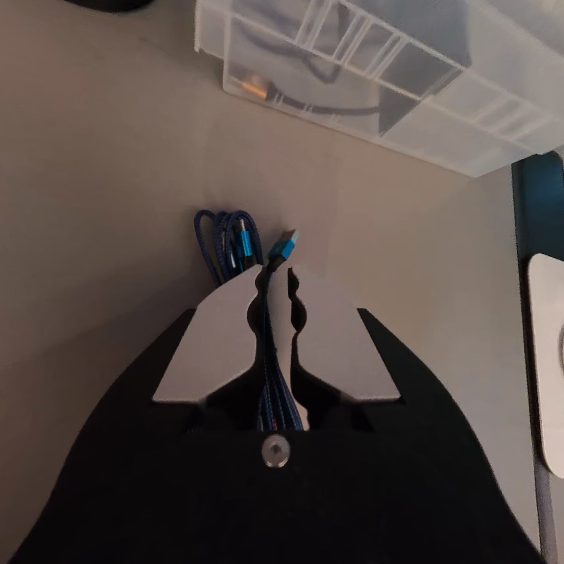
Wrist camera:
Query: Estimate the camera's range to the point at (529, 258). Tell me briefly.
Result: Looks like 27.7 centimeters.
Query: i need the depth for the point at (130, 105)
Tell me briefly.
Result: About 14.8 centimeters from the camera.
Query: What distance is the point at (459, 299) from the camera at? Answer in a sentence.
Result: The camera is 22.8 centimeters from the point at (459, 299).
Query: Between the point at (521, 91) and the point at (190, 314), which is nearer the lens? Answer in a sentence.
Result: The point at (190, 314) is nearer.
Query: Depth to the point at (45, 100), please. Tell me briefly.
Result: 13.3 centimeters, roughly.
